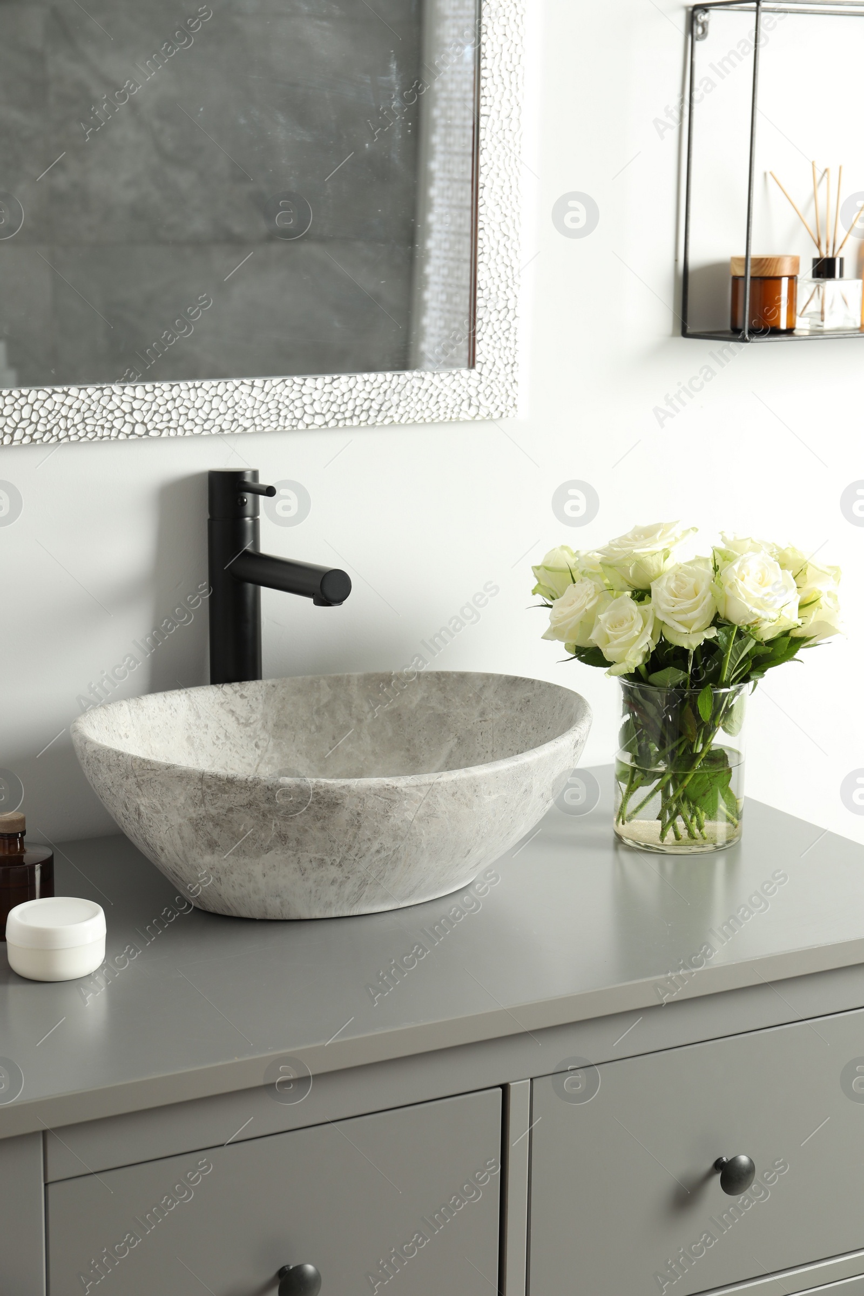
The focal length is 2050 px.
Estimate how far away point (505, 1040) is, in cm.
143.7
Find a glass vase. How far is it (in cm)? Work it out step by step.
Position in the image: (680, 769)
Opposite edges: (674, 854), (686, 688)
Span in the image = √((686 - 674)² + (854 - 688)²) = 166 px
Real span ≈ 13.8 cm
Depth = focal length × real span / span in the image = 2050 × 13.8 / 166 = 170.4 cm
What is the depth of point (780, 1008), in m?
1.528
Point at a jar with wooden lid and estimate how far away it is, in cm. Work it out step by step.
Position in the image: (765, 295)
Opposite edges: (762, 332), (770, 257)
Span in the image = √((770 - 762)² + (332 - 257)²) = 75 px
Real span ≈ 7.0 cm
Depth = focal length × real span / span in the image = 2050 × 7.0 / 75 = 191.3 cm
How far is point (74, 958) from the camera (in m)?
1.456
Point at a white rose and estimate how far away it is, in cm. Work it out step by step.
Position in the image: (641, 555)
Opposite edges: (606, 577), (693, 526)
Span in the image = √((693 - 606)² + (577 - 526)²) = 101 px
Real span ≈ 8.2 cm
Depth = focal length × real span / span in the image = 2050 × 8.2 / 101 = 166.4 cm
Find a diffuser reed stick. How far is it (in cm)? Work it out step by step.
Position in the image: (816, 205)
Opposite edges: (814, 162), (820, 256)
Span in the image = √((820 - 814)² + (256 - 162)²) = 94 px
Real span ≈ 9.0 cm
Depth = focal length × real span / span in the image = 2050 × 9.0 / 94 = 196.3 cm
